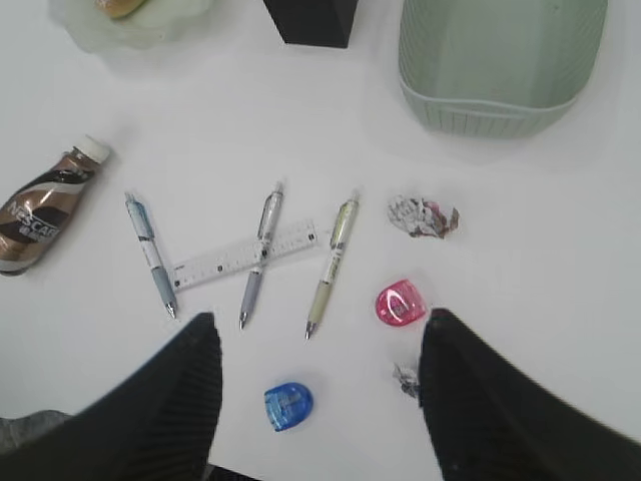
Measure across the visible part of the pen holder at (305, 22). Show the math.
Physical size ≈ 7.8 cm
Edges: (275, 24), (352, 24)
Apparent size = 352 - 275 = 77 px
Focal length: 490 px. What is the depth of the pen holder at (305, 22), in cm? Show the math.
Distance = focal length × physical size / apparent size = 490 × 7.8 / 77 = 49.6 cm
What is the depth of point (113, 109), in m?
0.569
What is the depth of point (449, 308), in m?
0.437
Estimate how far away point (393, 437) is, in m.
0.425
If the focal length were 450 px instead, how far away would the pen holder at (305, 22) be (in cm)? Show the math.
Distance = focal length × physical size / apparent size = 450 × 7.8 / 77 = 45.6 cm
